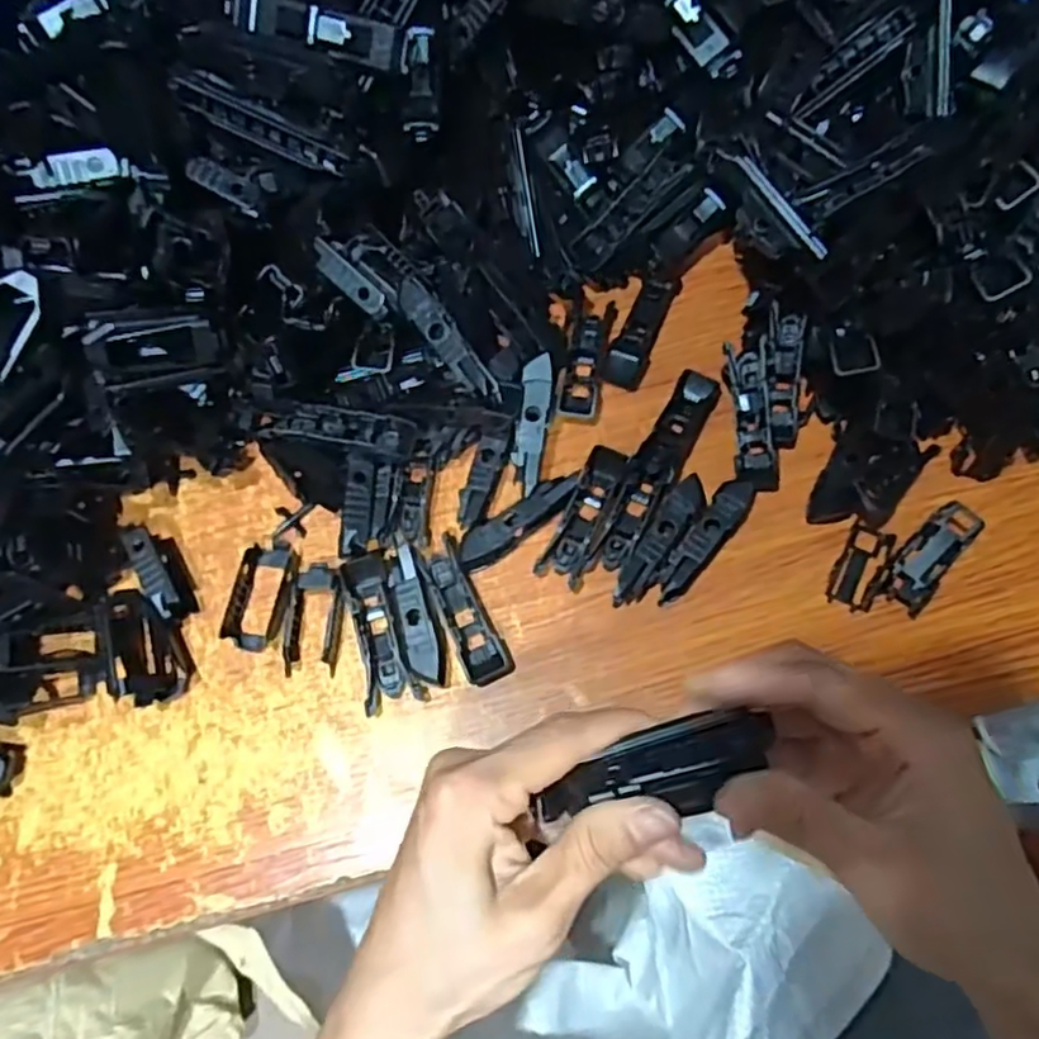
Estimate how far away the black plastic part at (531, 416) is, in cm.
35.6
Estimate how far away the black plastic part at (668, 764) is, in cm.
24.8
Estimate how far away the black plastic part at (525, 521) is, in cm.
35.5
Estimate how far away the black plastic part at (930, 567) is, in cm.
33.8
